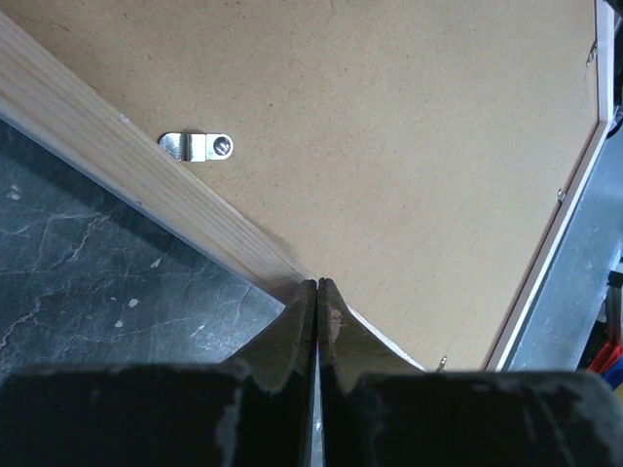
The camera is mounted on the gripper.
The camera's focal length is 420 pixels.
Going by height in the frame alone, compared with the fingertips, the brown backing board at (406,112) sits higher.
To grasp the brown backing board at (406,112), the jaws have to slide right.
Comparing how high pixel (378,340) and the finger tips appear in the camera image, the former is lower.
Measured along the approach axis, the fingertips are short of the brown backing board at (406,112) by 8.1 centimetres.
